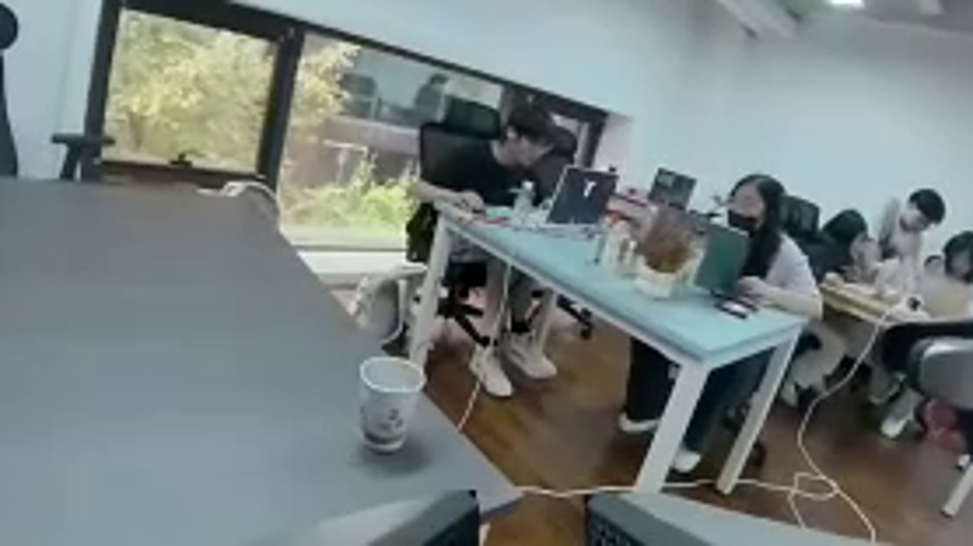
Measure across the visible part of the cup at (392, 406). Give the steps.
True size ~ 10.4 cm
Edges: (392, 358), (392, 449)
Size in the image = 449 - 358 = 91 px
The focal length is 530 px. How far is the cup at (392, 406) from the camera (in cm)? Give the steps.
Distance from the camera = focal length * true size / size in the image = 530 * 10.4 / 91 = 60.6 cm
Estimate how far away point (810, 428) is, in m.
2.60
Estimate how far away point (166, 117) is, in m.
2.12
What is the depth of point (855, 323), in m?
2.74
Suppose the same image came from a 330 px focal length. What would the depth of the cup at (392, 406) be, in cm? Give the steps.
Distance from the camera = focal length * true size / size in the image = 330 * 10.4 / 91 = 37.7 cm
